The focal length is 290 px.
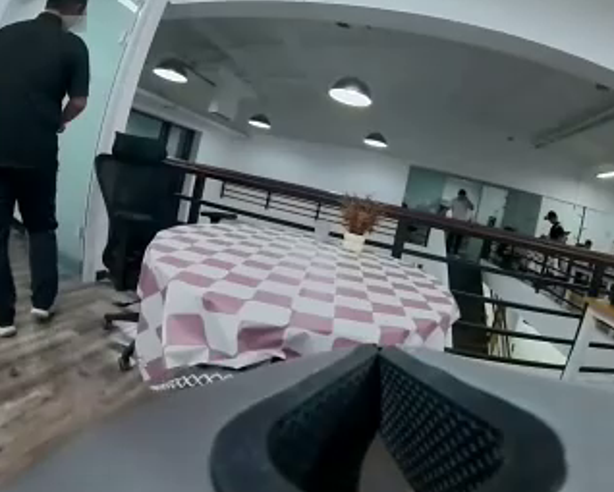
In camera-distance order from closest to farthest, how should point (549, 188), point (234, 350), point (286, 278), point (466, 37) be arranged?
point (234, 350)
point (286, 278)
point (466, 37)
point (549, 188)

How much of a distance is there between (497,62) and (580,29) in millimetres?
2751

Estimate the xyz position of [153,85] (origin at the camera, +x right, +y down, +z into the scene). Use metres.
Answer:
(-2.895, -2.748, 4.713)

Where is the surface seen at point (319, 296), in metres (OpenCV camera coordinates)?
(0.028, 0.120, 0.704)

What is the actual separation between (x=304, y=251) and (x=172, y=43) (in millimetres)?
5557

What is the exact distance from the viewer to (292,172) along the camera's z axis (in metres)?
6.500

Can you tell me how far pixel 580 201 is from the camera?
4.522m

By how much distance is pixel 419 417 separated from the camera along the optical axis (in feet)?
0.258

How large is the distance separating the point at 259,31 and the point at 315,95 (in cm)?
209.9

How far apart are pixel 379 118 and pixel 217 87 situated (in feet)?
10.840

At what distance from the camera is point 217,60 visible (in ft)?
16.178

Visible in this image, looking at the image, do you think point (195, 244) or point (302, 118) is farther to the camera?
point (302, 118)

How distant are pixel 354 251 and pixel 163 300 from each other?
0.832 m

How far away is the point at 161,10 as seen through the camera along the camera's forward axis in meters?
1.756

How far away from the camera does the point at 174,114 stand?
5739 mm

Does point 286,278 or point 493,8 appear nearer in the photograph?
point 286,278

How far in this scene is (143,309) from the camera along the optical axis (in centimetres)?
72.2

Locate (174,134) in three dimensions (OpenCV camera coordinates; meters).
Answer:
(-3.099, -2.444, 6.342)

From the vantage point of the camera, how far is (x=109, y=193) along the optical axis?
1.442m

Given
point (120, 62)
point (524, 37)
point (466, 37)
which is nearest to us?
point (524, 37)

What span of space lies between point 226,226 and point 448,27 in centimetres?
167.2

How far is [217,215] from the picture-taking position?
170.1 cm

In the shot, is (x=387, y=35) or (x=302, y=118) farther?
(x=302, y=118)
